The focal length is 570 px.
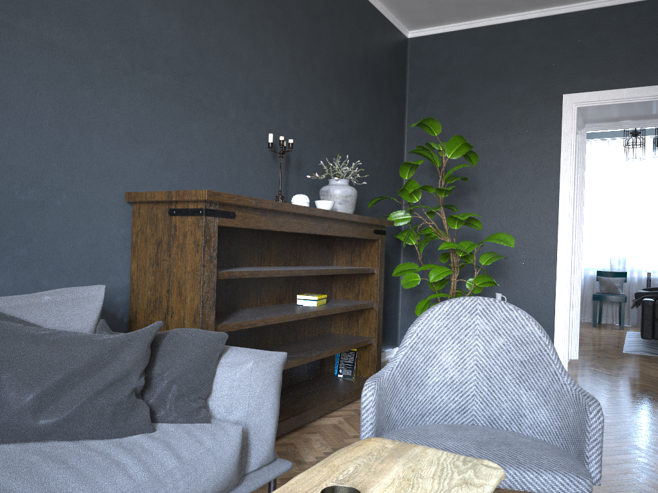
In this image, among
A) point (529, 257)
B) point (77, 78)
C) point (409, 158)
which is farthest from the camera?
point (409, 158)

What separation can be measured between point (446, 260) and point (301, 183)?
1.28 m

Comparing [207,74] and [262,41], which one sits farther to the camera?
[262,41]

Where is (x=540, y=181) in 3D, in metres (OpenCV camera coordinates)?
(1.75, -0.61, 4.70)

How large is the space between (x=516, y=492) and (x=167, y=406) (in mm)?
1462

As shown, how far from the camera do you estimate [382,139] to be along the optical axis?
4.83m

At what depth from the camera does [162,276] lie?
2.38 meters

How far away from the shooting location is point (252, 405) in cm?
184

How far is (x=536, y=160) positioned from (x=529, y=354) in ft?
11.0

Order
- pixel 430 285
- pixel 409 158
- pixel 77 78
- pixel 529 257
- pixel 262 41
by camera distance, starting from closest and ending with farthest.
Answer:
pixel 77 78
pixel 262 41
pixel 430 285
pixel 529 257
pixel 409 158

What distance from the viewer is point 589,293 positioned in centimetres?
867

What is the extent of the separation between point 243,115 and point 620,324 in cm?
727

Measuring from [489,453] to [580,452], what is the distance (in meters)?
0.24

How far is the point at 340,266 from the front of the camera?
4.01 metres

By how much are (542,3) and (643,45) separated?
84 centimetres

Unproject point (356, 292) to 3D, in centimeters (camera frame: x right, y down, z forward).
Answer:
(19, 26, 395)

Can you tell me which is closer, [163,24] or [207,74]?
[163,24]

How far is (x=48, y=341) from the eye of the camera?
1536 millimetres

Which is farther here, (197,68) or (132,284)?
(197,68)

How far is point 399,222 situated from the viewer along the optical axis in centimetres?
415

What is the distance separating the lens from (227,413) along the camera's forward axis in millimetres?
1828

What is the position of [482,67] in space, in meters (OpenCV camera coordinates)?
(1.33, -1.64, 4.94)

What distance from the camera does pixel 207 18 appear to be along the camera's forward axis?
9.45 feet
